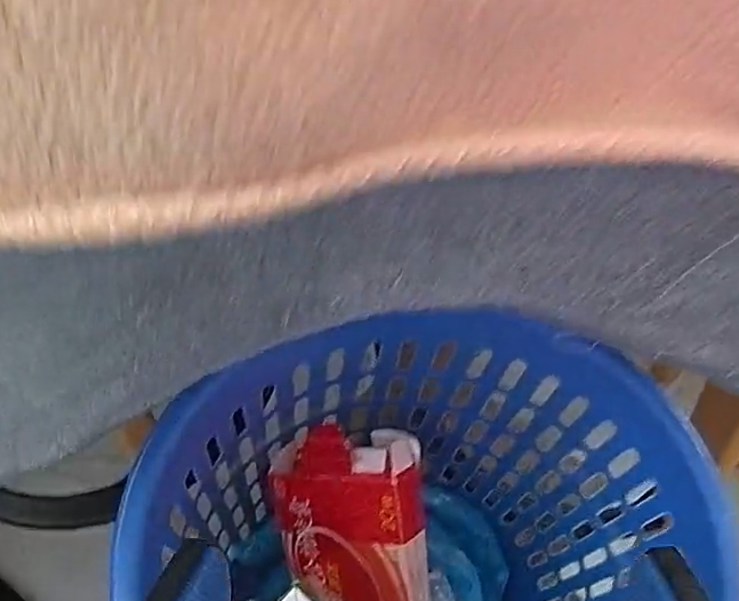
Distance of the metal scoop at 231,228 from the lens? metal scoop not visible
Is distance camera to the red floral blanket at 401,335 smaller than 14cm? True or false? not in this picture
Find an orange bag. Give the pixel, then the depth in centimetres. not visible
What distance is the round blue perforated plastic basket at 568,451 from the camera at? roughly 32.6cm
